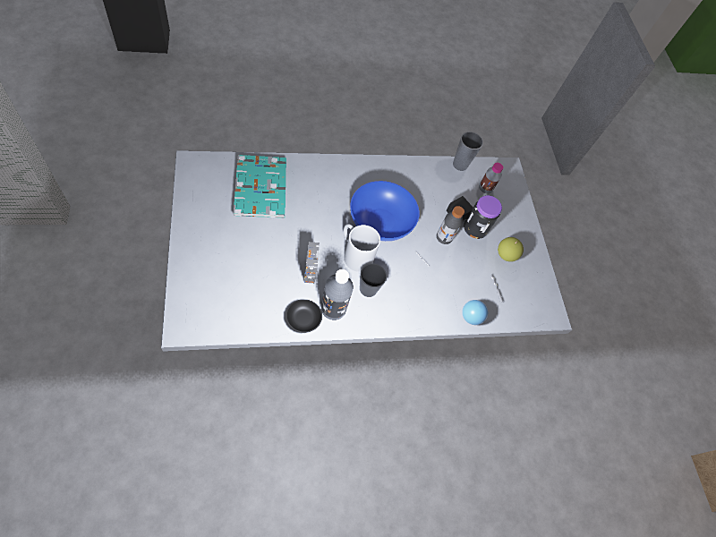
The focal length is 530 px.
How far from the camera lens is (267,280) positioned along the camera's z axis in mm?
1383

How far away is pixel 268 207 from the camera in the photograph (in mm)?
1476

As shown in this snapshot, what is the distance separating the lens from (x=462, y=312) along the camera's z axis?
1.394 m

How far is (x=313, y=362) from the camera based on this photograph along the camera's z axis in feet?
7.211

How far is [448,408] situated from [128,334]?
134.5 cm

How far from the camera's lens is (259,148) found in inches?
106.05

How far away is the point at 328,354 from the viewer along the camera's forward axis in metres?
2.225

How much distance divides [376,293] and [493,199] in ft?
1.393

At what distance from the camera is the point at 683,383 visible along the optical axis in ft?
7.907

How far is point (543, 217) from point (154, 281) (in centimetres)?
193.3

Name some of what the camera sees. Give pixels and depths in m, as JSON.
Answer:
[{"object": "bottle", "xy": [450, 225], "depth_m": 1.442}, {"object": "bowl", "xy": [303, 316], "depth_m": 1.346}, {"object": "box", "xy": [311, 262], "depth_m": 1.322}]

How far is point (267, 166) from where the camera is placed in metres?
1.542

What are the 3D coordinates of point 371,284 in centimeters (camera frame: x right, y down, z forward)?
(3.7, 4.2, 142.0)

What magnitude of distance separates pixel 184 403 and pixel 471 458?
3.768 feet

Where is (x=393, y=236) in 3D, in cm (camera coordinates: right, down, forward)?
(10.0, -9.0, 149.1)

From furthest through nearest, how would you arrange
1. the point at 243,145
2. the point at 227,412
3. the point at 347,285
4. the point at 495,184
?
the point at 243,145 > the point at 227,412 > the point at 495,184 > the point at 347,285

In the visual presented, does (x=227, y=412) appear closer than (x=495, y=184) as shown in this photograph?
No
